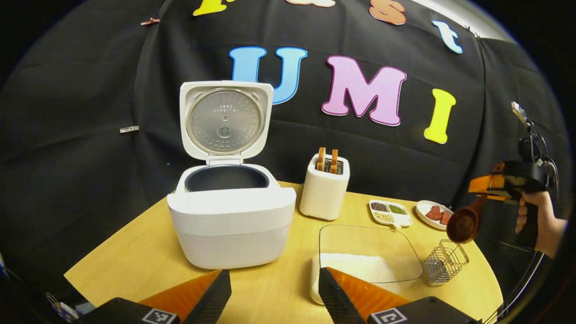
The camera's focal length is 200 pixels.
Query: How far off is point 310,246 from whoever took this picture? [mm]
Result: about 450 mm
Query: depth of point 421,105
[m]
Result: about 0.714 m
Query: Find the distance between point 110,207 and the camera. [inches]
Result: about 25.1 in
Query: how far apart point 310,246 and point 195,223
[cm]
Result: about 30.1 cm
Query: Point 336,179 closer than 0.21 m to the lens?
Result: no
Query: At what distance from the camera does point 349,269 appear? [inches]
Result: about 13.6 in
